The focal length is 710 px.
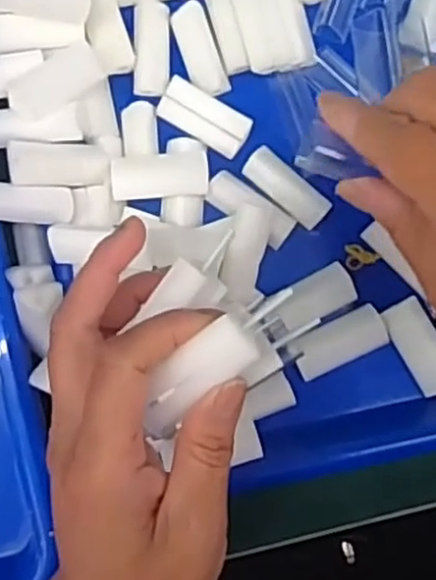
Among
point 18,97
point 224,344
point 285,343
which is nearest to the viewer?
point 224,344

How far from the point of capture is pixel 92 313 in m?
0.249

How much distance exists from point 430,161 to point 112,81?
187 mm

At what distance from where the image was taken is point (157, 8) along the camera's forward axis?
1.142ft

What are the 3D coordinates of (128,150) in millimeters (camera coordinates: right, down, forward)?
(-45, -70, 355)

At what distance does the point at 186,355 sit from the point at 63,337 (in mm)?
43

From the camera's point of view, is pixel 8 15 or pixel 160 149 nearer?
pixel 8 15

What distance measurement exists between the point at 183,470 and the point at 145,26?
21.9cm

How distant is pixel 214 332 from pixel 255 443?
11.3 centimetres

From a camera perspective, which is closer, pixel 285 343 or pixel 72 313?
pixel 72 313

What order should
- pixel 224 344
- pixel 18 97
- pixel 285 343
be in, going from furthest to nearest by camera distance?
1. pixel 285 343
2. pixel 18 97
3. pixel 224 344

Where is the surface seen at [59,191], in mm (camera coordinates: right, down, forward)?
(-73, -45, 325)

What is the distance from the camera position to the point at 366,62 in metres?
0.342

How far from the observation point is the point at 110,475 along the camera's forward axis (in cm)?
22.9

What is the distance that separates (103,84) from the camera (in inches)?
13.82

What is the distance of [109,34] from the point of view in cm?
34.4

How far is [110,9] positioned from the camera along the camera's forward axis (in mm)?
344

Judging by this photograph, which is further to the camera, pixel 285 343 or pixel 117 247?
pixel 285 343

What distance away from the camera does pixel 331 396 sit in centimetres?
34.8

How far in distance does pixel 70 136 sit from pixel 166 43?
0.242ft

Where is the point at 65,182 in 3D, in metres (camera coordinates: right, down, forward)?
(-0.071, -0.050, 0.327)

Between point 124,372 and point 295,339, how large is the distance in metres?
0.135

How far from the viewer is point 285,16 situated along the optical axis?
0.342 m
